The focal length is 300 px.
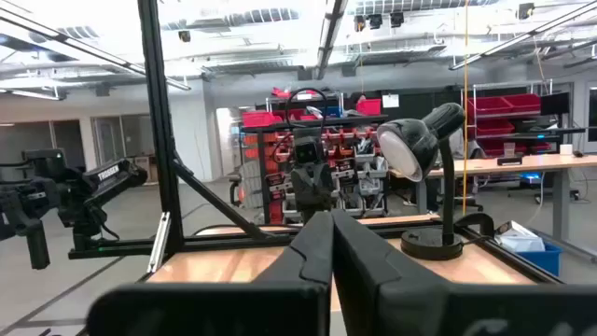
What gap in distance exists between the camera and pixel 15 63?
432.3cm

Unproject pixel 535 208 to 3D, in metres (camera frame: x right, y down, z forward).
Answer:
(2.552, 0.424, 3.227)

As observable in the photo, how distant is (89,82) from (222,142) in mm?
2300

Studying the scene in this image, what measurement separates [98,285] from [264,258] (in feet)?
8.144

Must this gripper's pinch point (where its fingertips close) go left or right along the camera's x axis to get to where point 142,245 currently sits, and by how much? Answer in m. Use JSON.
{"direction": "left", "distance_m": 0.414}

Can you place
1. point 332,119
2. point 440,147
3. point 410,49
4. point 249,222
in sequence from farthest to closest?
point 410,49 > point 332,119 > point 249,222 > point 440,147

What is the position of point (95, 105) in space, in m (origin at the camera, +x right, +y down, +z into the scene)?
(-3.382, -1.049, 4.948)

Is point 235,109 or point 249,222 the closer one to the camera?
point 249,222

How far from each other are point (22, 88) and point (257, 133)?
455.6 cm

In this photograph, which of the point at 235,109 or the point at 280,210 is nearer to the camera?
the point at 280,210

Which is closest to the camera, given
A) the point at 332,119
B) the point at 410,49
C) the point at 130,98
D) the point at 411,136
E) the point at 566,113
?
the point at 411,136

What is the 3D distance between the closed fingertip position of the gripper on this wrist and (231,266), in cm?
59.3

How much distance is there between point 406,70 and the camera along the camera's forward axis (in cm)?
491.6

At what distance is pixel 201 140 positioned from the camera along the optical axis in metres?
5.103

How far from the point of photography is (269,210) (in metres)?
2.583

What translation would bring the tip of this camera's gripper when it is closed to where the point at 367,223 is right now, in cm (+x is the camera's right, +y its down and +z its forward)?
(17.5, 12.9, 71.2)

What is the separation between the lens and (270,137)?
2.595 m

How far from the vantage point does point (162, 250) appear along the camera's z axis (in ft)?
2.272

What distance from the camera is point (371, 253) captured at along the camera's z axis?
0.229 feet

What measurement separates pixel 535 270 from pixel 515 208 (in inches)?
133.96

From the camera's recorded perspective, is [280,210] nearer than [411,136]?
No

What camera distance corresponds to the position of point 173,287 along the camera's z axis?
0.034 meters

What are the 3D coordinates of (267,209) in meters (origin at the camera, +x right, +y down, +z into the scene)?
(-0.279, 0.344, 2.587)

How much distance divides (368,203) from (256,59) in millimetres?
3391

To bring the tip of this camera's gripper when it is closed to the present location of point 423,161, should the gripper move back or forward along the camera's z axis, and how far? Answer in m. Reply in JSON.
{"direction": "forward", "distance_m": 0.407}

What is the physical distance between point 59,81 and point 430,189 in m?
5.584

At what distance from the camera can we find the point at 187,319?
0.035m
